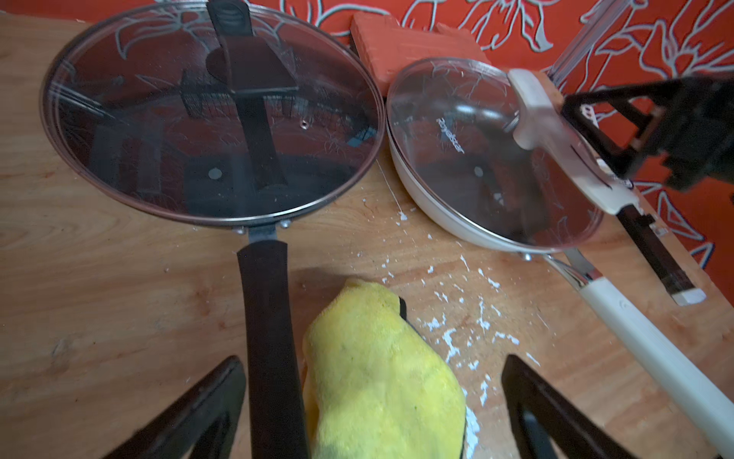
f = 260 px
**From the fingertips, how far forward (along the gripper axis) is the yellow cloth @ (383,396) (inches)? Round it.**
About 2 inches.

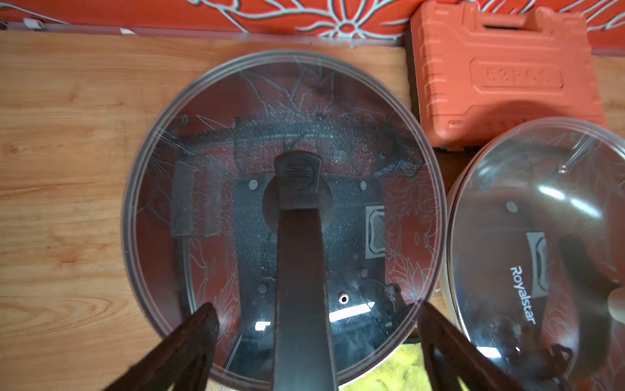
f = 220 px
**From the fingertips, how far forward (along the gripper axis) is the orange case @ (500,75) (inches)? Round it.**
About 11 inches.

